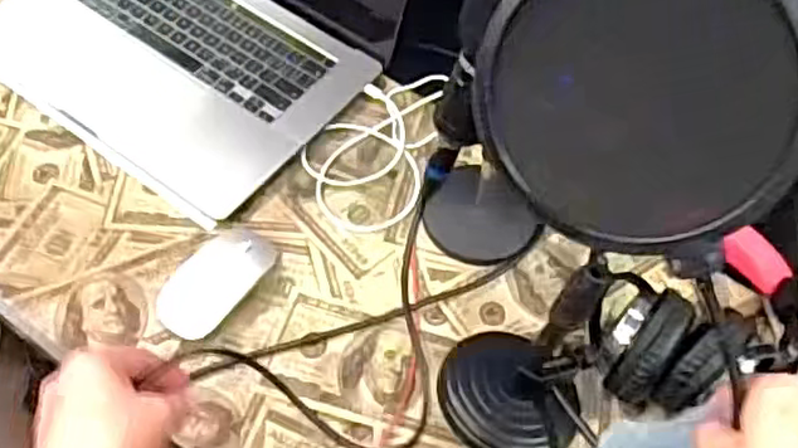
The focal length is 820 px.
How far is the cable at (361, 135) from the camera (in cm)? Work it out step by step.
Endpoints: (371, 84), (371, 233)
Actual size: about 14.5 cm
Size in the image = 233 - 84 = 149 px
Depth = focal length * actual size / size in the image = 820 * 14.5 / 149 = 79.8 cm
